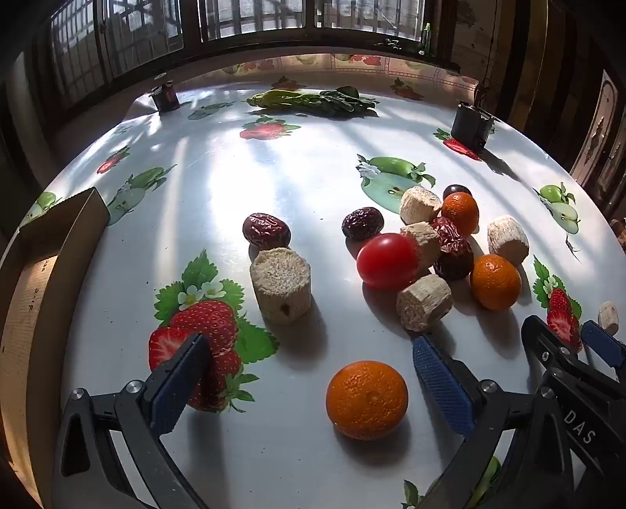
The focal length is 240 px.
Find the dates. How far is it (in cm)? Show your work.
Pixel: (267, 231)
Edge pixels: (242, 231), (290, 231)
Size in the image = 290 - 242 = 48 px
Real size: about 2.9 cm
Depth = focal length * real size / size in the image = 240 * 2.9 / 48 = 14.5 cm
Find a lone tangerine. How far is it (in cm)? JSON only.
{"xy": [367, 400], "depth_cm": 7.5}
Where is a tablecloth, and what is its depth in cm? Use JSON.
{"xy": [305, 188], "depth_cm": 18.4}
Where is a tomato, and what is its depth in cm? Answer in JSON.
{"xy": [387, 260], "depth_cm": 11.5}
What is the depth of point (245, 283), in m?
0.133
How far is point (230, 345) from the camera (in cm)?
11.2
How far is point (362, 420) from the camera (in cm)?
7.2
